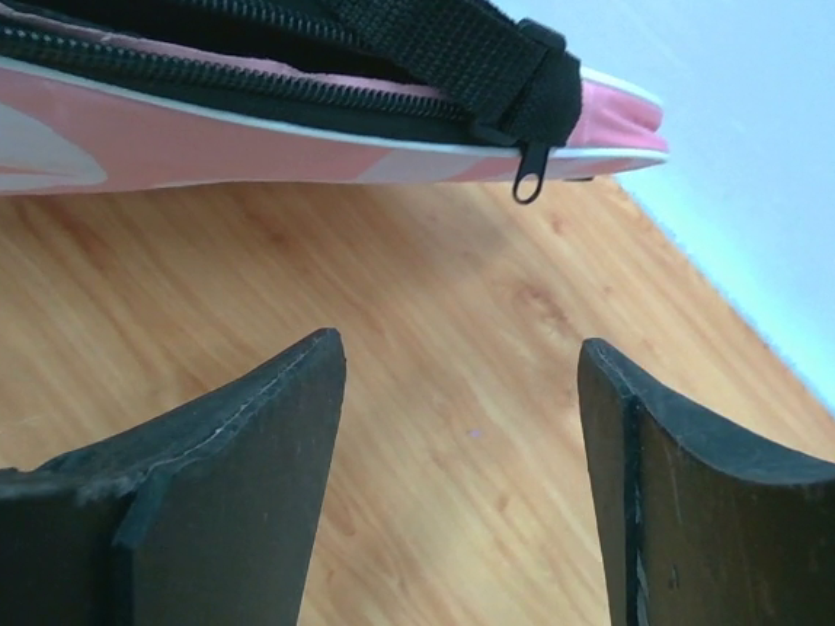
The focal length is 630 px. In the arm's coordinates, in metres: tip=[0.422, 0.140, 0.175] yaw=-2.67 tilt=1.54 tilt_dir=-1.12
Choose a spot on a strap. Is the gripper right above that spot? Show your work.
Strap: at (496, 61)
Going straight down, the gripper lands at: (292, 518)
Offset right in the image ≈ -0.015 m (as if seen from straight overhead; perspective puts the point's pixel right of the landing spot)
Offset up in the image ≈ 0.043 m
Image right, in the arm's axes = (cos(yaw), sin(yaw)) = (cos(-2.67), sin(-2.67)) = (-0.891, -0.454)
Image up, in the arm's axes = (-sin(yaw), cos(yaw)) = (0.454, -0.891)
Move = offset right × image right + offset up × image up = -0.015 × (-0.891, -0.454) + 0.043 × (0.454, -0.891) = (0.033, -0.032) m
New position = tip + move = (0.422, 0.140) + (0.033, -0.032) = (0.455, 0.108) m
Distance to move = √(0.033² + (-0.032)²) = 0.046 m
Lined up (within 0.02 m)? 0.046 ≥ 0.02, so no
